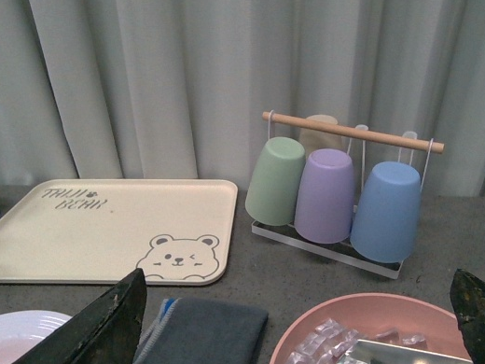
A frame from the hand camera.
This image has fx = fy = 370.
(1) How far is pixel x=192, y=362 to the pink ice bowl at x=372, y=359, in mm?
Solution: 183
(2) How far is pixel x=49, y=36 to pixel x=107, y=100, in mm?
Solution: 132
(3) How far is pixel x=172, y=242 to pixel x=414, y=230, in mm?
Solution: 347
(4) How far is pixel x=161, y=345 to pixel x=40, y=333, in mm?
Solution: 141
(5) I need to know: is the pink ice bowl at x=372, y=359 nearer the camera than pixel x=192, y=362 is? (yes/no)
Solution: Yes.
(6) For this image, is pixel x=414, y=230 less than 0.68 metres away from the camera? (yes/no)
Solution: Yes.
